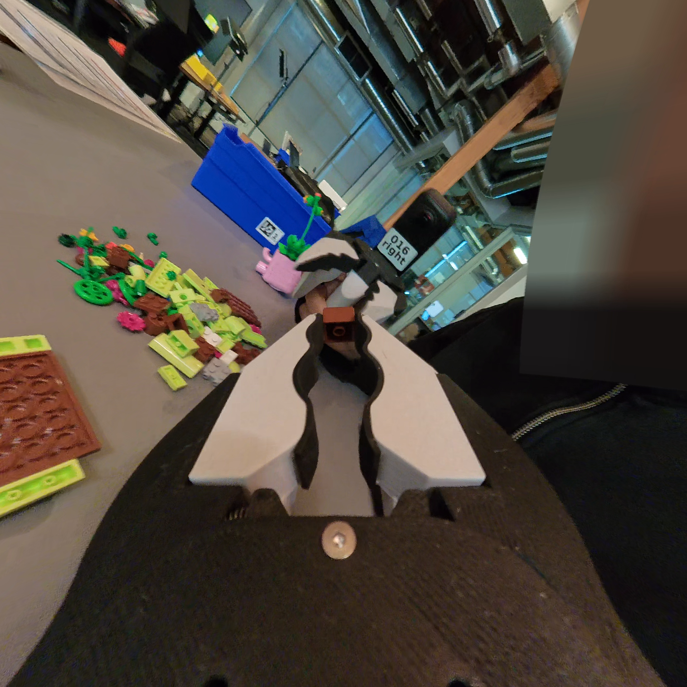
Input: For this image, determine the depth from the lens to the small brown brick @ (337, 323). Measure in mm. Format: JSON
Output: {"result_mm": 142}
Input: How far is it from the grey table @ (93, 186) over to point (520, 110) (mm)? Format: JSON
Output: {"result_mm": 3389}
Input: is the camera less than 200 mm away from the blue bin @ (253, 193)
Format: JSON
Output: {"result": false}
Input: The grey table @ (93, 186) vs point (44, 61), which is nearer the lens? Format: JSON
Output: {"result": "grey table @ (93, 186)"}
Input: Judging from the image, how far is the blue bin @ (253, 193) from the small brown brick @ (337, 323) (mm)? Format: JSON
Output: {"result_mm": 431}
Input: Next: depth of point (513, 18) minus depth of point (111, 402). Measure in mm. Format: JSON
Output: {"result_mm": 1885}
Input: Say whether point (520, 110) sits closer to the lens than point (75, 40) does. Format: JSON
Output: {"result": false}
